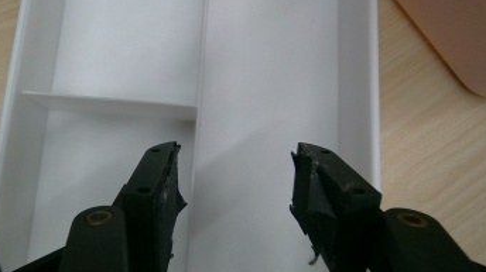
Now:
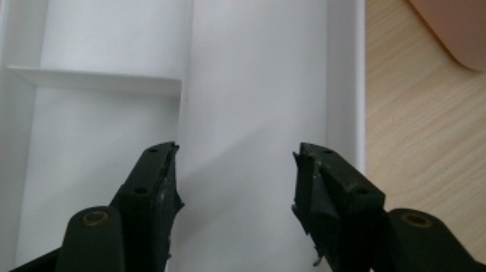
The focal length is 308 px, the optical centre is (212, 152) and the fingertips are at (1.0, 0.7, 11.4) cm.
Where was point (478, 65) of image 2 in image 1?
[485, 91]
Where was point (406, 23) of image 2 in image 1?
[415, 49]
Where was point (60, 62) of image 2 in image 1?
[71, 88]
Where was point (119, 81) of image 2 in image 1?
[131, 106]
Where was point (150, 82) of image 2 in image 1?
[161, 107]
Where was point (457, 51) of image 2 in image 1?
[464, 77]
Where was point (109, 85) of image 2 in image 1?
[119, 109]
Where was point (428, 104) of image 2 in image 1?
[439, 130]
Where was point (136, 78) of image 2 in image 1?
[149, 104]
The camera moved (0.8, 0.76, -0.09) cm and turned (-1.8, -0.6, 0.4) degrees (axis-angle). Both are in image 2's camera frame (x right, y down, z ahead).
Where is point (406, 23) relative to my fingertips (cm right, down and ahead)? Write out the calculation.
Same point in image 1: (415, 49)
Lens distortion: small
Without the rotation = (415, 49) rotated by (1.8, 0.6, -0.4) degrees = (421, 36)
Parallax in x = 421 − 406 = 15 px
Pixels from centre = 421 − 212 = 209 px
Depth = (focal length × move right − pixels from centre × move ahead) ÷ parallax = (308 × 0.8 − 209 × (-0.09)) ÷ 15 = (246.4 − (-18.81)) ÷ 15 = 265.21 ÷ 15 = 17.7 cm
Right of the camera ≈ 11.3 cm
Down from the camera ≈ -7.5 cm
From the fingertips = (right, down, depth) − fingertips = (11.3, -7.5, 17.7) − (1.0, 0.7, 11.4) = (10.3, -8.2, 6.3) cm
Is that point where the fingertips would close? no
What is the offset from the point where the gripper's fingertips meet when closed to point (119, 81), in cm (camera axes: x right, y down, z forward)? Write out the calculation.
Same point in image 1: (131, 106)
Lens distortion: small
Without the rotation = (131, 106) rotated by (1.8, 0.6, -0.4) degrees = (134, 97)
Parallax in y = 97 − 81 = 16 px
Pixels from centre = 97 − 152 = -55 px
Depth = (focal length × move down − pixels from centre × move ahead) ÷ parallax = (308 × 0.76 − (-55) × (-0.09)) ÷ 16 = (234.08 − 4.95) ÷ 16 = 229.13 ÷ 16 = 14.3 cm
Right of the camera = (x − centre x) × depth ÷ focal length = (119 − 212) × 14.3 ÷ 308 = -4.3 cm
Down from the camera = (y − centre y) × depth ÷ focal length = (81 − 152) × 14.3 ÷ 308 = -3.3 cm
From the fingertips = (right, down, depth) − fingertips = (-4.3, -3.3, 14.3) − (1.0, 0.7, 11.4) = (-5.3, -4.0, 2.9) cm
Is that point where the fingertips would close? no
